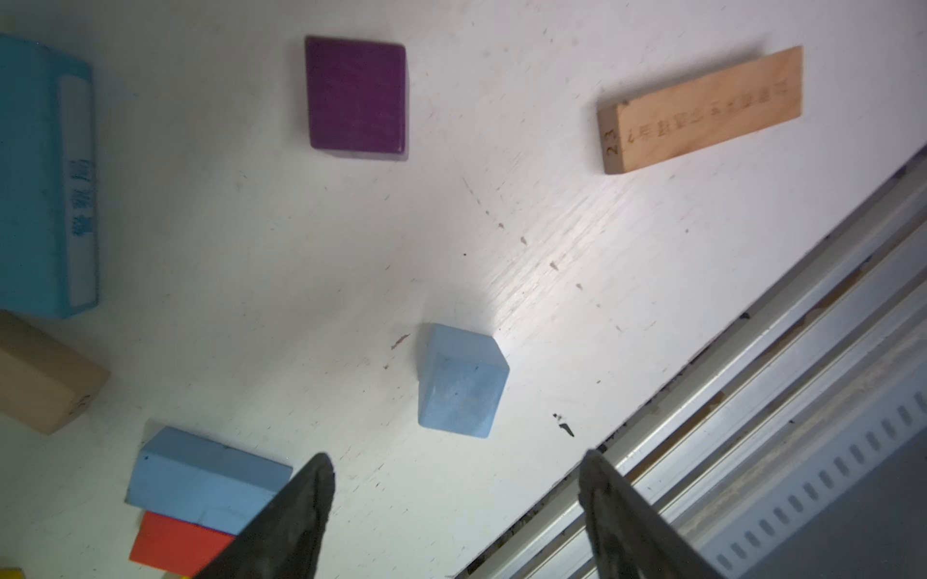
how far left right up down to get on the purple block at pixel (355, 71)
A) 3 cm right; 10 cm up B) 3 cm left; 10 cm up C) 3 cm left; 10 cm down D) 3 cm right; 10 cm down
B
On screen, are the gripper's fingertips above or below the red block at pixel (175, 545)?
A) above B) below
A
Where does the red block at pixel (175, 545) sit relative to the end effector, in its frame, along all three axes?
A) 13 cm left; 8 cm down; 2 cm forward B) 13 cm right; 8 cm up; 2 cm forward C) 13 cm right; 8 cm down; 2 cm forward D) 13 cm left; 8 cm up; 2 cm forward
A
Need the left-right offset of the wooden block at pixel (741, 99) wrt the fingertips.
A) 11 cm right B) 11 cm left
A
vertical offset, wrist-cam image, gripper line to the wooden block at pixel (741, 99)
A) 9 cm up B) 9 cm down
A
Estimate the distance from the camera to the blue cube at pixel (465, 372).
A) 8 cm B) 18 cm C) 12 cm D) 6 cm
C
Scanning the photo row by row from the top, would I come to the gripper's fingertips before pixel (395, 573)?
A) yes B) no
A
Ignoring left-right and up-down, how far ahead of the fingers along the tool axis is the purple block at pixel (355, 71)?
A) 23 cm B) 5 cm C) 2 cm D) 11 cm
B
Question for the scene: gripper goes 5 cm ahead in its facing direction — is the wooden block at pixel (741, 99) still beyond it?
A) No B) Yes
B
